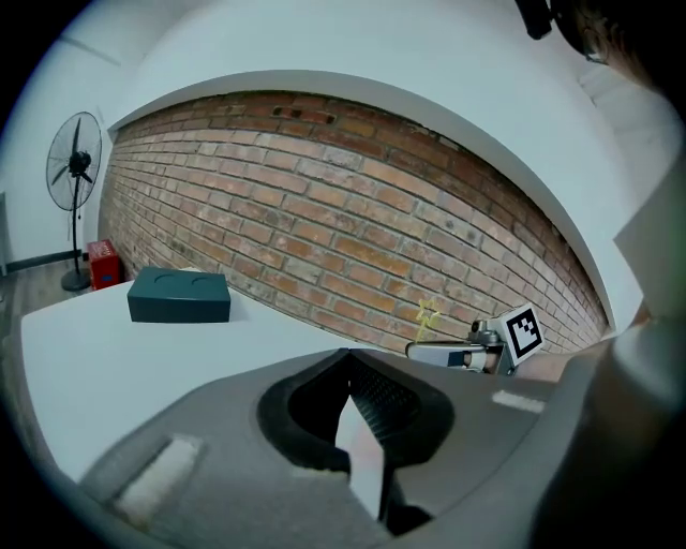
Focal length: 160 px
> How far away does the spot at (446, 336) sit from the point where this was shot? (in m) No need to be exact. Number only.
0.48
> Can you tell how far the spot at (337, 345) is from the camera? (in m) No need to be exact. Number only.
0.45
> Estimate depth: the spot at (457, 156). (in m) No need to be exact. Number only.
0.37
> From where the camera sits, does the spot at (331, 184) lie nearer than the spot at (285, 290)? True or false?
true
> please estimate depth for the spot at (269, 238)
(in m) No need to be exact. Number only.
0.46
> How far apart, point to point, are the spot at (446, 336) and the spot at (285, 290)? (in m) No need to be exact. Number only.
0.56
